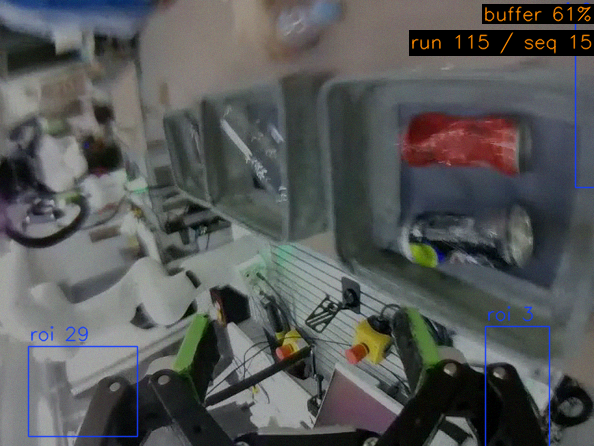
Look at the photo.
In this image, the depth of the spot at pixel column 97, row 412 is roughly 2.9 in.
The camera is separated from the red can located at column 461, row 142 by 10.4 in.
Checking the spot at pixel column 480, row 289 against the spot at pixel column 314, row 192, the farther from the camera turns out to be the spot at pixel column 314, row 192.
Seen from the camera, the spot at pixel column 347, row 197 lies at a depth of 15.3 in.
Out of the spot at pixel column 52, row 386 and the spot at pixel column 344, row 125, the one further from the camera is the spot at pixel column 52, row 386.
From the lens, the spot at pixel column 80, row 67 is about 139.2 in away.
